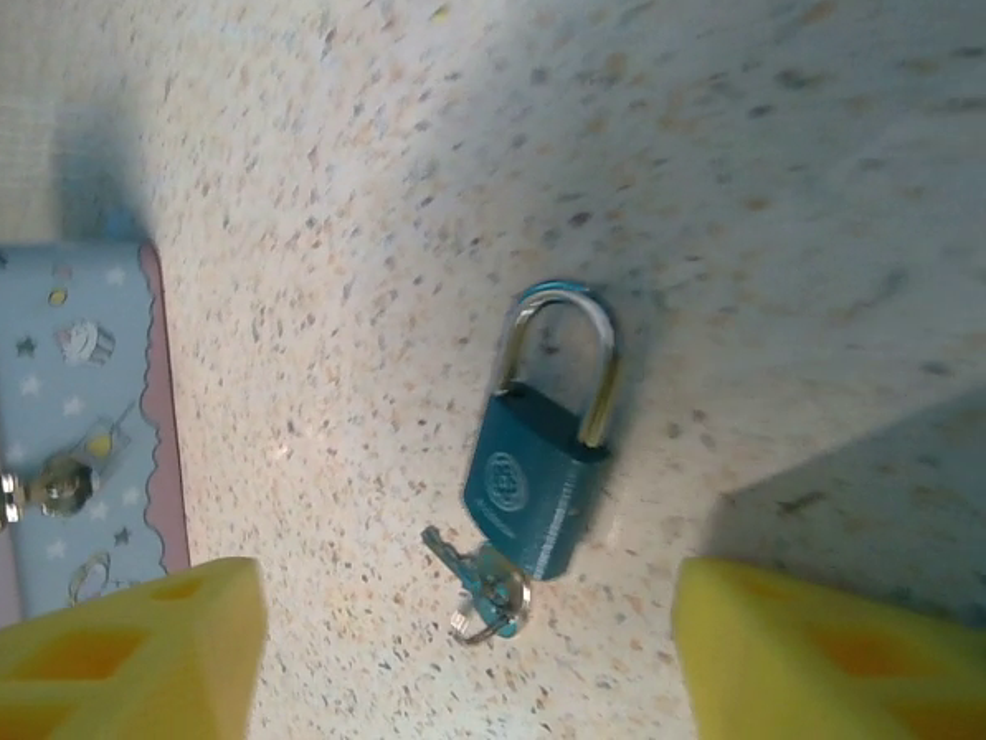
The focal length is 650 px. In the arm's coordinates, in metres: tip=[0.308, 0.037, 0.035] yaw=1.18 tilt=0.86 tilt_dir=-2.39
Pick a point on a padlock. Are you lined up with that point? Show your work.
Padlock: pixel (537, 463)
Spot straight below the gripper: (539, 556)
Gap right in the image ≈ 0.000 m
Gap up in the image ≈ 0.015 m
Image right, in the arm's axes = (cos(yaw), sin(yaw)) = (cos(1.18), sin(1.18)) = (0.381, 0.925)
Image up, in the arm's axes = (-sin(yaw), cos(yaw)) = (-0.925, 0.381)
Move = gap right × image right + gap up × image up = 0.000 × (0.381, 0.925) + 0.015 × (-0.925, 0.381) = (-0.014, 0.006) m
Target = tip + move = (0.308, 0.037) + (-0.014, 0.006) = (0.294, 0.043) m
Distance to move = √((-0.014)² + 0.006²) = 0.015 m
Lined up (within 0.02 m)? 0.015 < 0.02, so yes
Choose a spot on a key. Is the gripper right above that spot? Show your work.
Key: pixel (484, 585)
Spot straight below the gripper: (539, 556)
Gap right in the image ≈ -0.025 m
Gap up in the image ≈ -0.019 m
Image right, in the arm's axes = (cos(yaw), sin(yaw)) = (cos(1.18), sin(1.18)) = (0.381, 0.925)
Image up, in the arm's axes = (-sin(yaw), cos(yaw)) = (-0.925, 0.381)
Move = gap right × image right + gap up × image up = -0.025 × (0.381, 0.925) + (-0.019) × (-0.925, 0.381) = (0.008, -0.030) m
Target = tip + move = (0.308, 0.037) + (0.008, -0.030) = (0.316, 0.007) m
Distance to move = √(0.008² + (-0.030)²) = 0.031 m
Lined up (within 0.02 m)? 0.031 ≥ 0.02, so no
